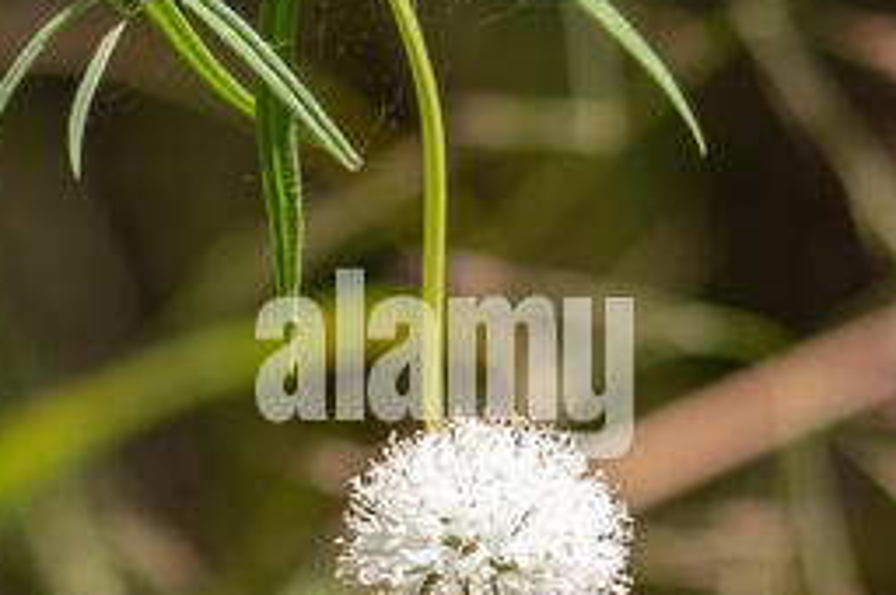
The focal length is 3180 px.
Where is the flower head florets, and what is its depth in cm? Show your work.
Position in the image: (488, 540)
Edges: (348, 519), (624, 561)
Span in the image = √((624 - 348)² + (561 - 519)²) = 279 px
Physical span ≈ 1.4 cm
Distance from the camera = focal length · physical span / span in the image = 3180 · 1.4 / 279 = 16.0 cm
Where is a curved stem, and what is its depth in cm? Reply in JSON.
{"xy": [428, 162], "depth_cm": 15.3}
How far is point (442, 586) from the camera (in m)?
0.161
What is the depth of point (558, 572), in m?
0.163
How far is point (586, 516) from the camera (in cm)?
16.5
